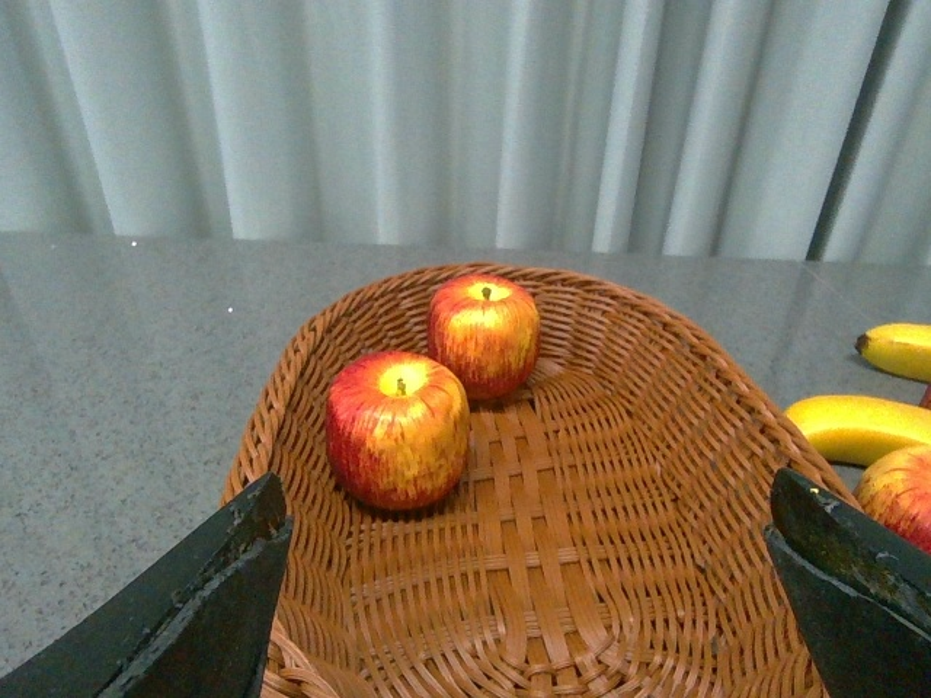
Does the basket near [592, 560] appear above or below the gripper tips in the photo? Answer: below
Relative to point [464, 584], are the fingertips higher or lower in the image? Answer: higher
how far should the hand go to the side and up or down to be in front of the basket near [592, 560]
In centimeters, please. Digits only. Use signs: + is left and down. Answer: [-4.9, 14.0]
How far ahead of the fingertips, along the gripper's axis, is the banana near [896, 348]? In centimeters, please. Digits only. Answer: 28.9
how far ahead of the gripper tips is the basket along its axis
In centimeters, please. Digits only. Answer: 10.2
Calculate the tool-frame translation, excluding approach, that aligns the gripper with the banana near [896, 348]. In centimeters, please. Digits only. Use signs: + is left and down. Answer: [-30.7, 13.5]
